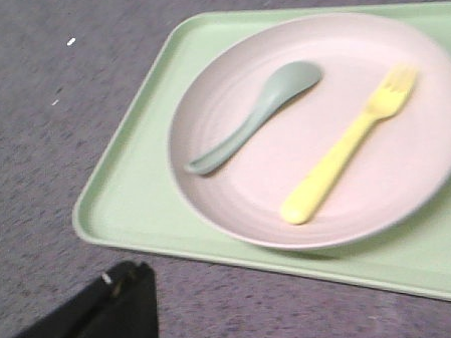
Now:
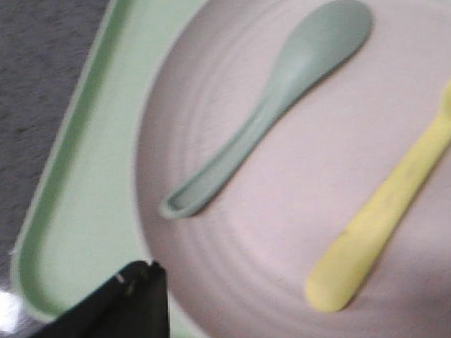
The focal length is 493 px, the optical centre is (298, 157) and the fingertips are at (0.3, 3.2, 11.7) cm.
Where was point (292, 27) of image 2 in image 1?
[271, 75]
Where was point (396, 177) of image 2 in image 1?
[338, 145]
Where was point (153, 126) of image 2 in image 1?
[181, 124]
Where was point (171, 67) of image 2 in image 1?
[193, 93]
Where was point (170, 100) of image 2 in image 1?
[192, 111]
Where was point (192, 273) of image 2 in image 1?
[205, 203]
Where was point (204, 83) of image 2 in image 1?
[214, 106]
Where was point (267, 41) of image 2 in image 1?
[255, 86]
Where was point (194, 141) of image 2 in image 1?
[207, 138]
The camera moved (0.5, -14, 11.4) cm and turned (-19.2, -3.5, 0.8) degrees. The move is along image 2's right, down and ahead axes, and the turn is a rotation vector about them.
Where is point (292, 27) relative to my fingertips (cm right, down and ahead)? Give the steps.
Match in image 1: (271, 75)
Lens distortion: small
With the camera's turn undone = (271, 75) rotated by (19.2, 3.5, -0.8) degrees = (297, -112)
Shift in y = -112 - 27 = -139 px
Pixels from centre = -112 - 157 = -269 px
Depth = (focal length * move down - pixels from centre * move ahead) / shift = (493 * (-14) - (-269) * 11.4) / (-139) = (-6902 - (-3066.6)) / (-139) = -3835.4 / (-139) = 27.6 cm
Right of the camera = (x - centre x) * depth / focal length = (292 - 298) * 27.6 / 493 = -0.3 cm
Down from the camera = (y - centre y) * depth / focal length = (27 - 157) * 27.6 / 493 = -7.3 cm
Offset = (right, down, depth) - fingertips = (-0.3, -7.3, 27.6) - (0.3, 3.2, 11.7) = (-0.6, -10.5, 15.9) cm
Between the fingers? no
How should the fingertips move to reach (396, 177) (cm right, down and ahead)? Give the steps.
Match in image 1: (338, 145)
Lens distortion: small
With the camera's turn undone = (338, 145) rotated by (19.2, 3.5, -0.8) degrees = (371, -30)
Shift in y = -30 - 177 = -207 px
Pixels from centre = -30 - 157 = -187 px
Depth = (focal length * move down - pixels from centre * move ahead) / shift = (493 * (-14) - (-187) * 11.4) / (-207) = (-6902 - (-2131.8)) / (-207) = -4770.2 / (-207) = 23.0 cm
Right of the camera = (x - centre x) * depth / focal length = (396 - 298) * 23.0 / 493 = 4.6 cm
Down from the camera = (y - centre y) * depth / focal length = (177 - 157) * 23.0 / 493 = 0.9 cm
Offset = (right, down, depth) - fingertips = (4.6, 0.9, 23.0) - (0.3, 3.2, 11.7) = (4.3, -2.3, 11.3) cm
Between the fingers? no
